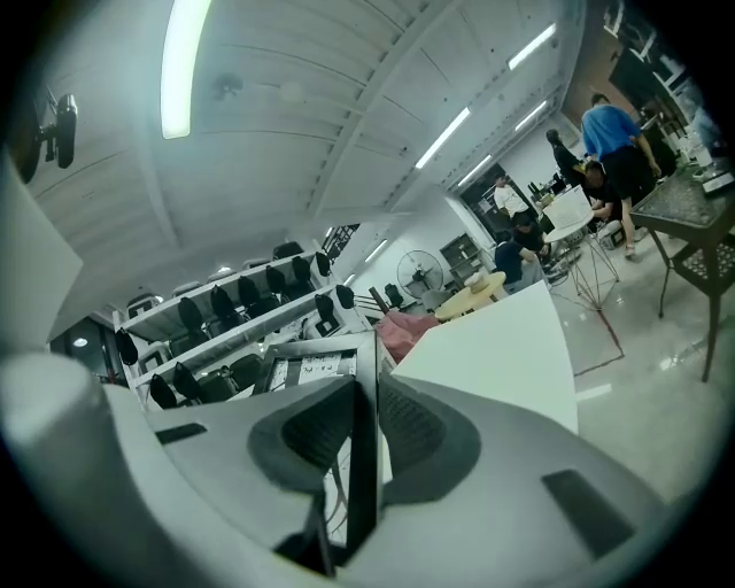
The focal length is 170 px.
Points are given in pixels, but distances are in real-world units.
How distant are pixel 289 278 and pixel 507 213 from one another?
384.3cm

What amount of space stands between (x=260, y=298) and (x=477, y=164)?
5.475m

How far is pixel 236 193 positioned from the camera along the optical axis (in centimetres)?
154.9

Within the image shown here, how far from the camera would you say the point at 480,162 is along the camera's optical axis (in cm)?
336.0

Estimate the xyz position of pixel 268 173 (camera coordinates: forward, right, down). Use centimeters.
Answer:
(161.0, -112.5, -134.3)

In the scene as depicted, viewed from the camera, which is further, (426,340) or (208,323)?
(208,323)

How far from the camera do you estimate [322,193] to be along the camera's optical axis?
2239mm

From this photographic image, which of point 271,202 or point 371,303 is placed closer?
point 271,202

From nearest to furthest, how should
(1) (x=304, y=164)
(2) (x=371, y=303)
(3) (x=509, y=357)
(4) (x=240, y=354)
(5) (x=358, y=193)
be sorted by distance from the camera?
(3) (x=509, y=357), (4) (x=240, y=354), (1) (x=304, y=164), (5) (x=358, y=193), (2) (x=371, y=303)

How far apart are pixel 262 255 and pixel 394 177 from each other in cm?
284.7

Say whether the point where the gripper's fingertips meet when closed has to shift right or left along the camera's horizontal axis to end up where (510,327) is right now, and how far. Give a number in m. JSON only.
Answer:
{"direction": "right", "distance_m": 0.436}

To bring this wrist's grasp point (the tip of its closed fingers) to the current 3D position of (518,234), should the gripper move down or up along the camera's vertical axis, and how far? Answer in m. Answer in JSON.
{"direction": "up", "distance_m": 0.755}

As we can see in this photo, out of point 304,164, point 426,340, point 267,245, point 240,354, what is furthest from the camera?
point 267,245

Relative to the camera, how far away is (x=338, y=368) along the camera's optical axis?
12.4 centimetres

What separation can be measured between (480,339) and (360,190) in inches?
125.55

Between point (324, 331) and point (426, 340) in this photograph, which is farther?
point (324, 331)

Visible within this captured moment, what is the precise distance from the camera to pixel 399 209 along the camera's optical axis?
418.7cm

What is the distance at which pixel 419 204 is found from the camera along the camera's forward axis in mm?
4190

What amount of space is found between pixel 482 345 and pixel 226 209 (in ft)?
8.541

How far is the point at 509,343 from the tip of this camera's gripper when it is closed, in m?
0.469

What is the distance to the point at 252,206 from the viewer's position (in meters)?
1.860

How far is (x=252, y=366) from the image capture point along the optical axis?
122.7 centimetres

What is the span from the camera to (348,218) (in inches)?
124.91

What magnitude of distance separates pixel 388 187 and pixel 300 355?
12.980 ft

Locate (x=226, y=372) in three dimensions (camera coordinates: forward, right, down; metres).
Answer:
(1.092, -1.118, 0.659)

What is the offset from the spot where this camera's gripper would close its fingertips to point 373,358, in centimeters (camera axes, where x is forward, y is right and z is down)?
(1.2, 1.2, -0.4)

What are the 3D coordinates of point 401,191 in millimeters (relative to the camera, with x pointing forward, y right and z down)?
(3526, 790, -2233)
